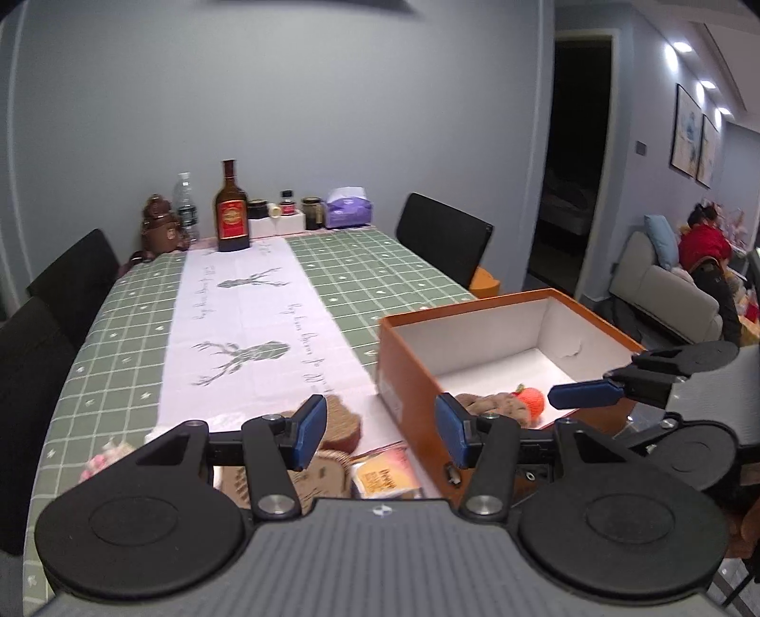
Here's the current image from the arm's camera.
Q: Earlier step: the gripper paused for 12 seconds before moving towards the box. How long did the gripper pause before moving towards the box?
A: 12 seconds
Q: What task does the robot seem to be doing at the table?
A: It seems to be sorting small items between the tabletop and an open box.
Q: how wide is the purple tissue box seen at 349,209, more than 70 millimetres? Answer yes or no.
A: yes
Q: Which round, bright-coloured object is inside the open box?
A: An orange-red ball-like object with a green top
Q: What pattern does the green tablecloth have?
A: A grid of white lines
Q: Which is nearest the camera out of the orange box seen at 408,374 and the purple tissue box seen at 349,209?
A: the orange box
